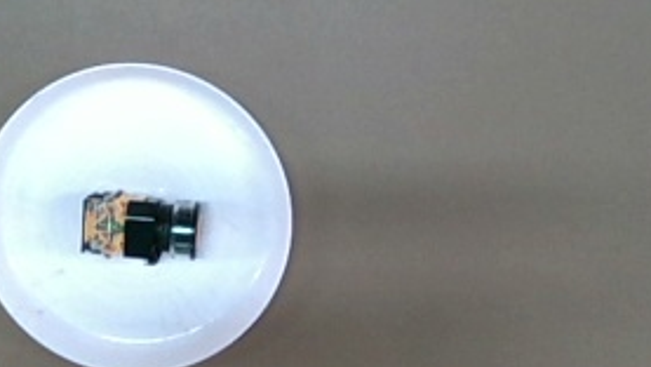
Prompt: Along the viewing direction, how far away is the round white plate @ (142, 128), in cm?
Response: 53.2 centimetres

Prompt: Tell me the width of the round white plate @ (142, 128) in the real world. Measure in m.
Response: 0.185 metres

